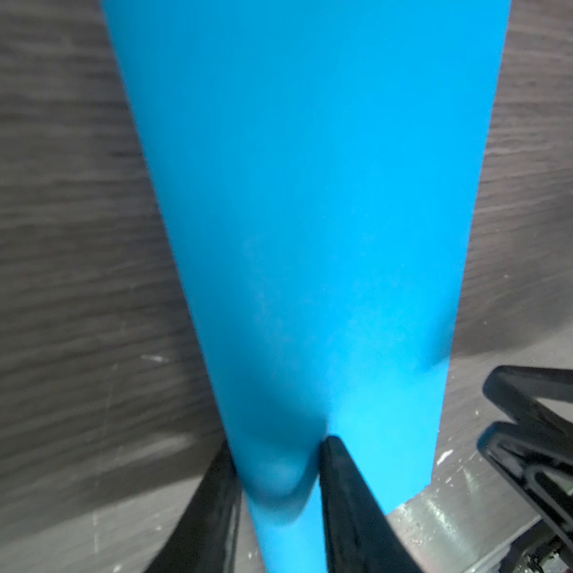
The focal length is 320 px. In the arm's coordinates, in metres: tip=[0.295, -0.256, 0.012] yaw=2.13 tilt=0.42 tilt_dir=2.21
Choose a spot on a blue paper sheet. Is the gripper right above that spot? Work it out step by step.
Blue paper sheet: pixel (354, 90)
Spot straight below the gripper: (273, 460)
Offset right in the picture ≈ 0.015 m
Offset up in the picture ≈ 0.090 m
Picture right, in the arm's axes = (cos(yaw), sin(yaw)) = (cos(2.13), sin(2.13)) = (-0.531, 0.848)
Picture up, in the arm's axes = (-sin(yaw), cos(yaw)) = (-0.848, -0.531)
Move = offset right × picture right + offset up × picture up = 0.015 × (-0.531, 0.848) + 0.090 × (-0.848, -0.531) = (-0.084, -0.035) m
Goal = tip + move = (0.295, -0.256) + (-0.084, -0.035) = (0.211, -0.291) m
Length of the move = √((-0.084)² + (-0.035)²) = 0.091 m
Lined up (within 0.02 m)? 0.091 ≥ 0.02, so no
